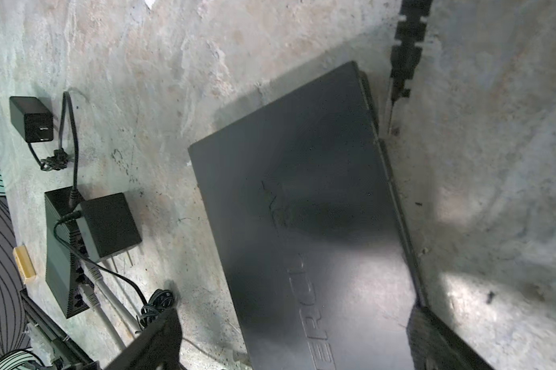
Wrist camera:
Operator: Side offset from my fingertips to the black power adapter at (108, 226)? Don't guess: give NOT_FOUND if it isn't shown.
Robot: 164 mm to the left
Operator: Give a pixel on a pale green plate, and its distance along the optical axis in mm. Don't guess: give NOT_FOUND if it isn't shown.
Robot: NOT_FOUND
